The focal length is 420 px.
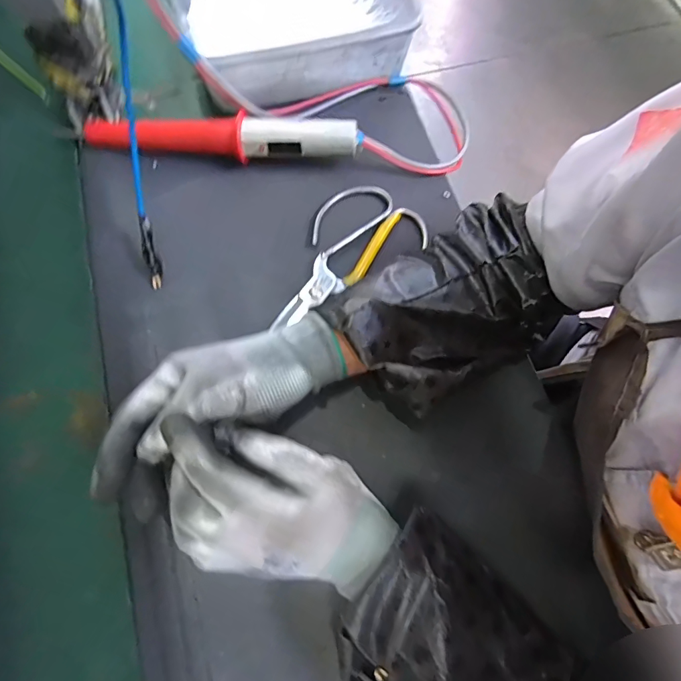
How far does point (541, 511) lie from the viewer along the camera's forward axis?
311 mm

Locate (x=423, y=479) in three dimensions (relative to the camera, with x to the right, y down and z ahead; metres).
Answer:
(0.064, 0.107, 0.325)

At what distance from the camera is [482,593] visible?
0.257m

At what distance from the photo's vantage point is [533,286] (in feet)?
1.021

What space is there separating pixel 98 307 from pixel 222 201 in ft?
0.475

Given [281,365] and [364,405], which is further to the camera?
[364,405]

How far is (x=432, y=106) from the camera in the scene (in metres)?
0.456

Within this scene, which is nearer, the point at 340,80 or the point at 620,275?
the point at 620,275

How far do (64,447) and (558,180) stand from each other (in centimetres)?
39.8

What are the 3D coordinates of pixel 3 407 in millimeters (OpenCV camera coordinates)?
(-263, 52, 329)

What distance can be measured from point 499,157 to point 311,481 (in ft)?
4.636

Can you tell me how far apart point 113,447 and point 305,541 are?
13.4 centimetres

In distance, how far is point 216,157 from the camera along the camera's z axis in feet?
1.335

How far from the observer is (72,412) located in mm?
328

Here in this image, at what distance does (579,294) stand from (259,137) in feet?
0.980

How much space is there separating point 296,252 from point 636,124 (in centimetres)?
25.7

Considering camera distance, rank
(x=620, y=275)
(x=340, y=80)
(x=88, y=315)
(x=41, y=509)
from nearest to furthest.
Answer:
(x=620, y=275)
(x=41, y=509)
(x=88, y=315)
(x=340, y=80)

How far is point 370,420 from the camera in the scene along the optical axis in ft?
1.110

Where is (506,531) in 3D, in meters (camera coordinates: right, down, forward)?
(0.121, 0.139, 0.309)

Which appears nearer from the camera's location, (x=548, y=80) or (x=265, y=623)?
(x=265, y=623)

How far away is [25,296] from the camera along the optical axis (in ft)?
1.201

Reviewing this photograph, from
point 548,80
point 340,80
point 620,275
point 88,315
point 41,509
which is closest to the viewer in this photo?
point 620,275

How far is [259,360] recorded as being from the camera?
27.5 centimetres
